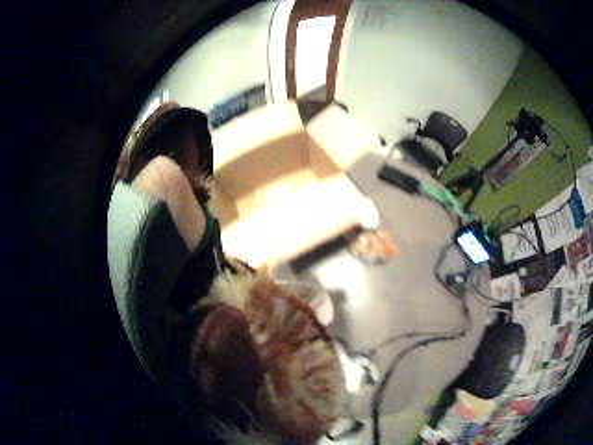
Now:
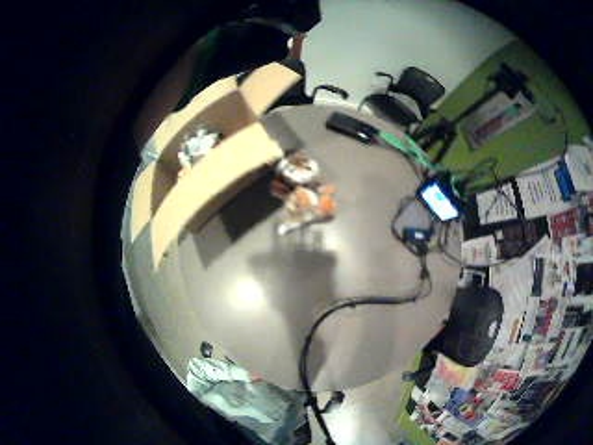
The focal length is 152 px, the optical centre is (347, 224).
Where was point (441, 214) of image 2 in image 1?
[475, 257]
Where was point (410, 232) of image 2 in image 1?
[451, 276]
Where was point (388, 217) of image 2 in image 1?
[432, 263]
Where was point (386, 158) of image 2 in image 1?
[427, 208]
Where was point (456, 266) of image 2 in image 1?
[487, 304]
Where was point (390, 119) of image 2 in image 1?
[418, 164]
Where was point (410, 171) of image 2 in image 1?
[447, 219]
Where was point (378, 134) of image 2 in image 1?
[420, 185]
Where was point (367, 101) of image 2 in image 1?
[398, 146]
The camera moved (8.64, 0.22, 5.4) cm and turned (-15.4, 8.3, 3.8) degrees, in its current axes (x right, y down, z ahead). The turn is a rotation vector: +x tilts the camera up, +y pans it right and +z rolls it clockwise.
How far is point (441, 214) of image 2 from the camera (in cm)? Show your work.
Same point in image 1: (475, 257)
Lens distortion: too large to triangulate
Estimated depth: about 37.3 cm
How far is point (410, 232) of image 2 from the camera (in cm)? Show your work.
Same point in image 1: (451, 276)
Lens distortion: too large to triangulate
Estimated depth: about 35.5 cm
